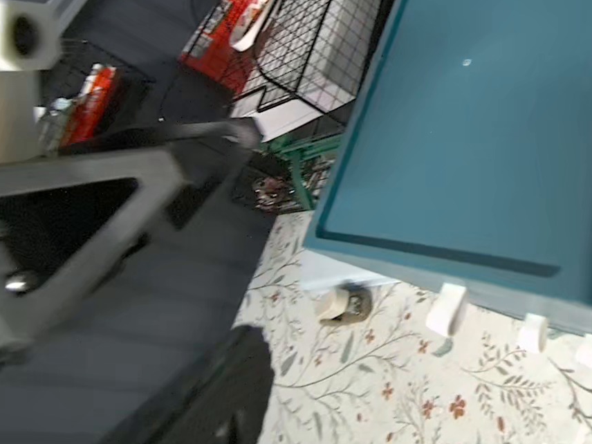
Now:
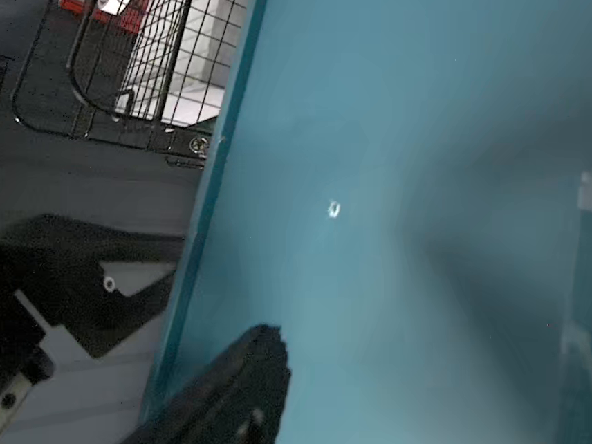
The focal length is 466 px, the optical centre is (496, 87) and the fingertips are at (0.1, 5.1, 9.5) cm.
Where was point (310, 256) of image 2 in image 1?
[445, 89]
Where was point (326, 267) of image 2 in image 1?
[454, 86]
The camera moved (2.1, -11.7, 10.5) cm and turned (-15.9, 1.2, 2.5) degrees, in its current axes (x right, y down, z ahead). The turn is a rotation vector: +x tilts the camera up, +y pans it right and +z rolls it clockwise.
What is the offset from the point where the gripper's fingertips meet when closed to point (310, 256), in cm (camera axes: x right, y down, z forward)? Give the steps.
Same point in image 1: (445, 89)
Lens distortion: small
Corrected for the turn = (445, 89) rotated by (15.9, -1.2, -2.5) degrees = (430, -41)
Shift in y = -41 - 256 = -297 px
Pixels from centre = -41 - 87 = -128 px
Depth = (focal length * move down - pixels from centre * move ahead) / shift = (466 * (-11.7) - (-128) * 10.5) / (-297) = (-5452.2 - (-1344)) / (-297) = -4108.2 / (-297) = 13.8 cm
Right of the camera: about -5.5 cm
Down from the camera: about 4.7 cm
Offset = (right, down, depth) - fingertips = (-5.5, 4.7, 13.8) - (0.1, 5.1, 9.5) = (-5.6, -0.4, 4.3) cm
Is that point where the fingertips would close? no
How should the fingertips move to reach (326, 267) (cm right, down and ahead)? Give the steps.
Same point in image 1: (454, 86)
Lens distortion: small
Corrected for the turn = (454, 86) rotated by (15.9, -1.2, -2.5) degrees = (439, -45)
Shift in y = -45 - 267 = -312 px
Pixels from centre = -45 - 87 = -132 px
Depth = (focal length * move down - pixels from centre * move ahead) / shift = (466 * (-11.7) - (-132) * 10.5) / (-312) = (-5452.2 - (-1386)) / (-312) = -4066.2 / (-312) = 13.0 cm
Right of the camera: about -4.7 cm
Down from the camera: about 4.7 cm
Offset = (right, down, depth) - fingertips = (-4.7, 4.7, 13.0) - (0.1, 5.1, 9.5) = (-4.8, -0.4, 3.5) cm
Is that point where the fingertips would close? no
